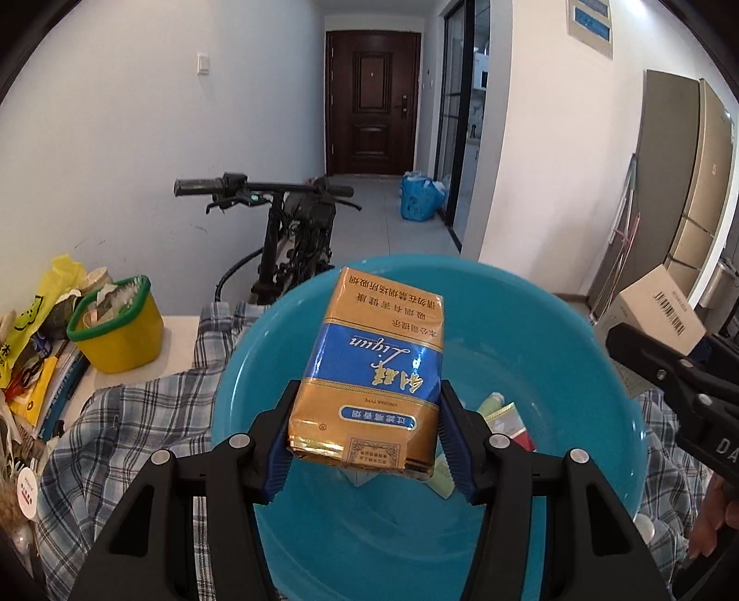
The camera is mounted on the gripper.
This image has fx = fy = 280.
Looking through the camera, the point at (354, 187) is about 3.274 m away.
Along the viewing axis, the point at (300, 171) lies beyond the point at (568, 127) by 1.405 m.
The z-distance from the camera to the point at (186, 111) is 0.650 m.
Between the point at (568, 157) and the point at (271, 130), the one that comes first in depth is the point at (568, 157).
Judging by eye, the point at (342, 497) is 0.201 m from the camera.
